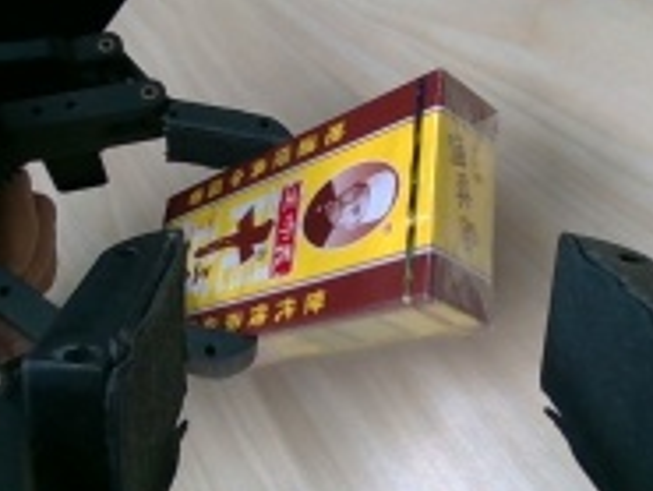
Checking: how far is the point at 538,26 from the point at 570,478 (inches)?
~5.3 inches

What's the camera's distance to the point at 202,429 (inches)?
~10.8 inches

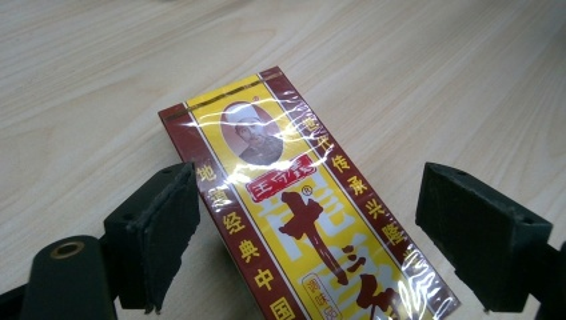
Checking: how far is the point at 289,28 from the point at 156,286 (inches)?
~6.6 inches

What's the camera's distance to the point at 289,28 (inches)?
~7.3 inches

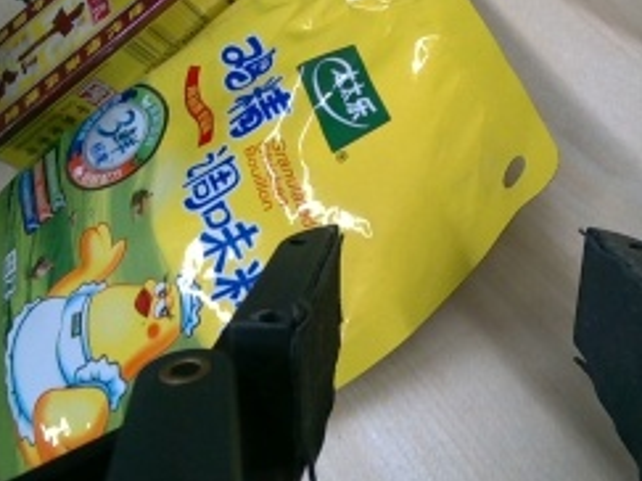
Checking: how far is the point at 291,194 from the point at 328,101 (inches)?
~1.2 inches

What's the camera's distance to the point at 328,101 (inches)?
~6.6 inches

